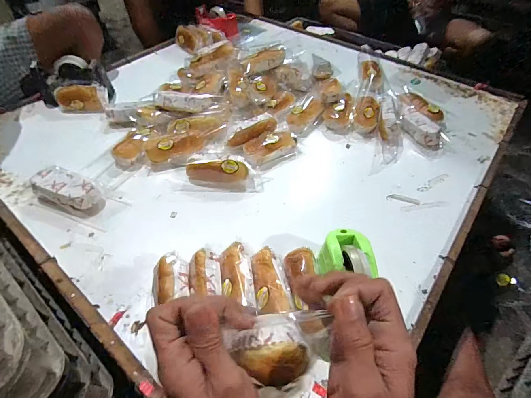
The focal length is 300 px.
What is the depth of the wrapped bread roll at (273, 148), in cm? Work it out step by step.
Opposite edges: (247, 161), (293, 136)
Physical span: about 13.4 cm
Apparent span = sqrt((293 - 247)^2 + (161 - 136)^2) = 52 px
Depth = focal length * physical span / apparent span = 300 * 13.4 / 52 = 77.3 cm
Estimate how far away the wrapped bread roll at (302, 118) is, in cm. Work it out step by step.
Opposite edges: (318, 97), (291, 132)
Physical span: about 12.3 cm
Apparent span = sqrt((318 - 291)^2 + (132 - 97)^2) = 44 px
Depth = focal length * physical span / apparent span = 300 * 12.3 / 44 = 83.9 cm
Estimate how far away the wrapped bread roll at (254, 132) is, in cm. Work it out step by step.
Opposite edges: (227, 143), (276, 121)
Physical span: about 13.9 cm
Apparent span = sqrt((276 - 227)^2 + (143 - 121)^2) = 54 px
Depth = focal length * physical span / apparent span = 300 * 13.9 / 54 = 77.2 cm
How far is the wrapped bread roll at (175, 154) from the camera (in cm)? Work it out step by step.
Opposite edges: (144, 151), (205, 142)
Physical span: about 15.1 cm
Apparent span = sqrt((205 - 144)^2 + (151 - 142)^2) = 62 px
Depth = focal length * physical span / apparent span = 300 * 15.1 / 62 = 73.1 cm
